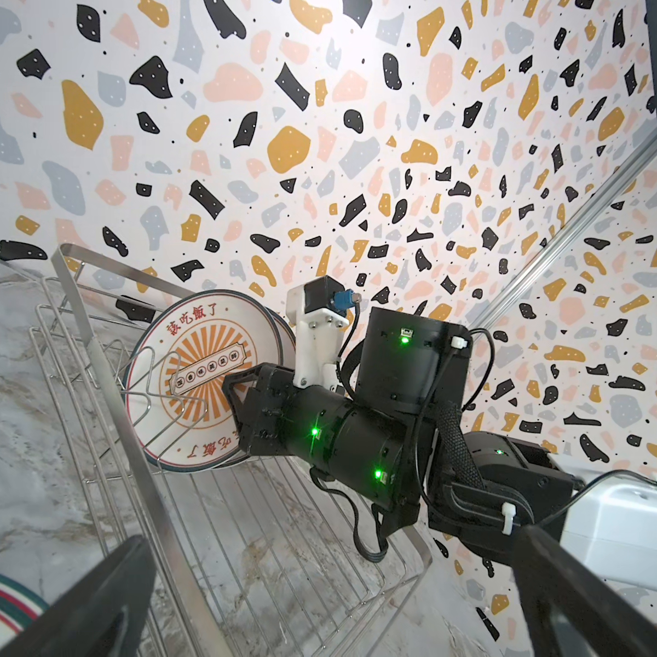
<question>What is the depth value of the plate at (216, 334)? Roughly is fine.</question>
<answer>41 cm from the camera.</answer>
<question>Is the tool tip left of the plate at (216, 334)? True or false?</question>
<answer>False</answer>
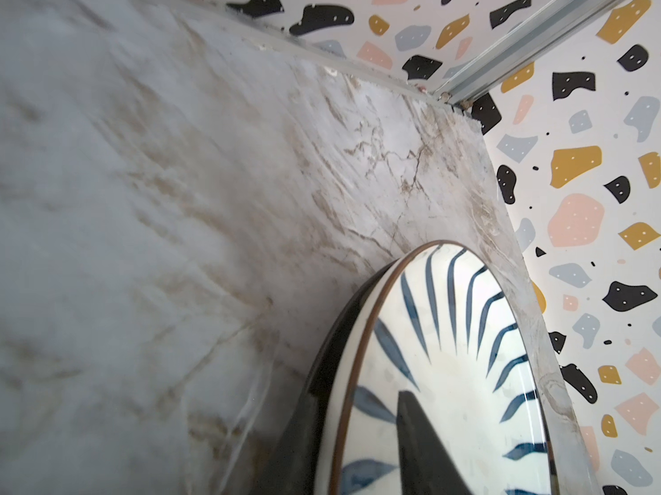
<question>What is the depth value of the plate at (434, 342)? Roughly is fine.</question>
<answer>17 cm from the camera.</answer>
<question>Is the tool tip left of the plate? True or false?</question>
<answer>True</answer>
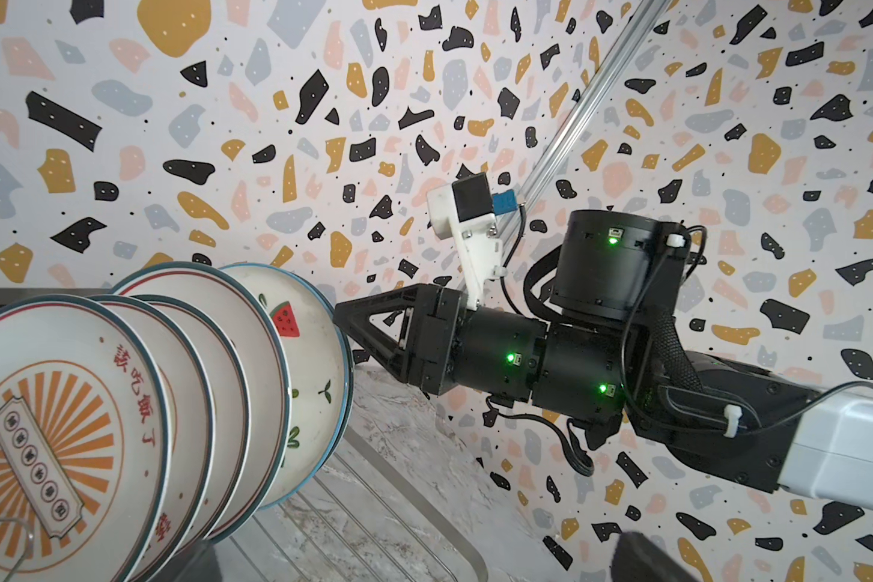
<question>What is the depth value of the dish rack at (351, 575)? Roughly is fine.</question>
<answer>41 cm from the camera.</answer>
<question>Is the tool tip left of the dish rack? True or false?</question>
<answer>False</answer>
